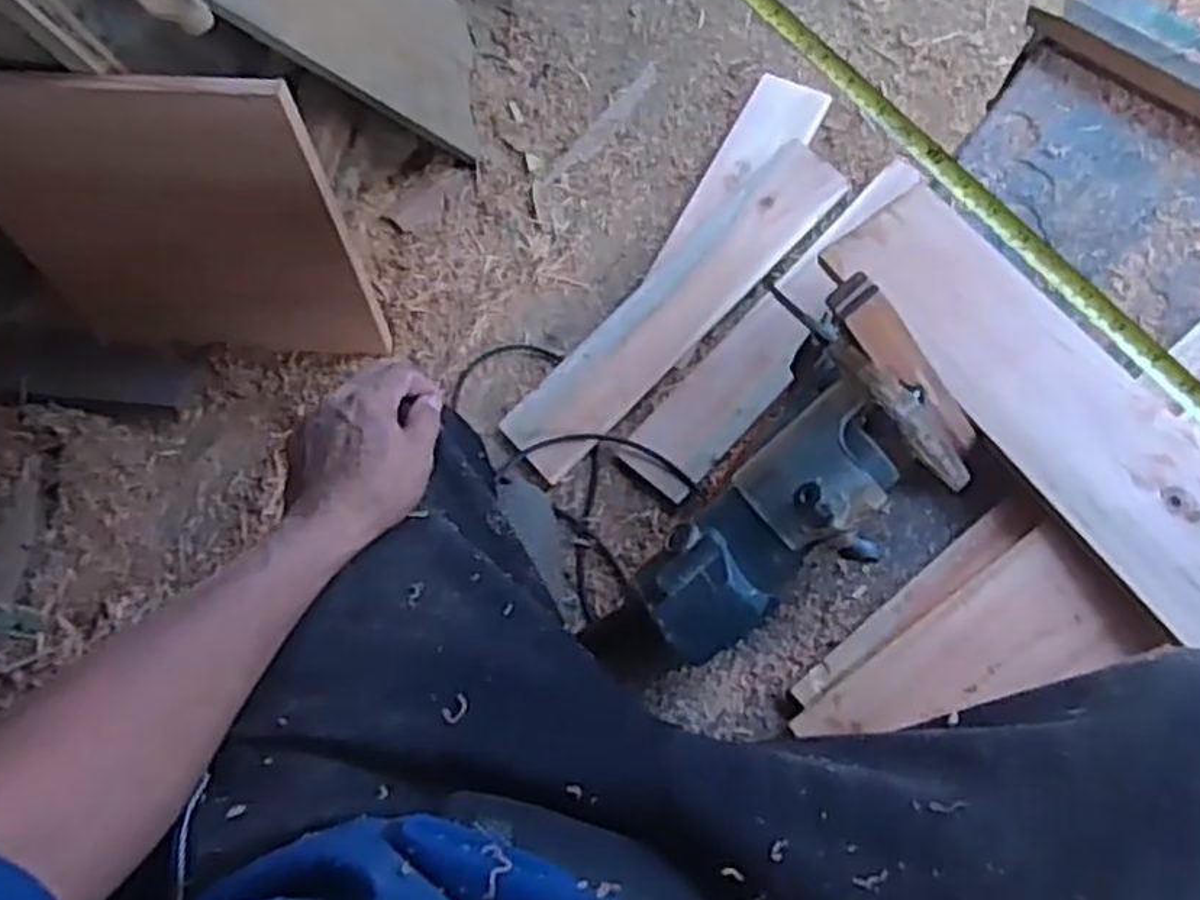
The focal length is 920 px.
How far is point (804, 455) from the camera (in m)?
0.514
